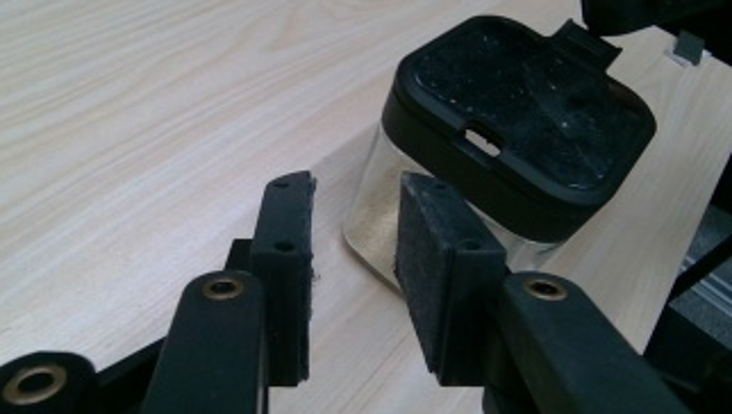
Say the depth of the jar at (x=510, y=142). Roughly is fine.
Answer: About 15 centimetres from the camera.
Which sits further from the lens, point (x=92, y=205) or point (x=560, y=312)?
Answer: Point (x=92, y=205) sits farther back.
how far behind point (x=237, y=305), depth-wise, is point (x=726, y=148)? Roughly is fine.
Answer: Just about 28 centimetres.
Depth comparison between point (x=35, y=244) and point (x=12, y=53): which is farther?
Answer: Probably point (x=12, y=53).
Point (x=444, y=265) — depth? Roughly is fine.
Answer: About 8 centimetres.
distance from the jar at (x=510, y=142) to point (x=444, y=265)? Roughly is fine.
Answer: Approximately 8 centimetres.
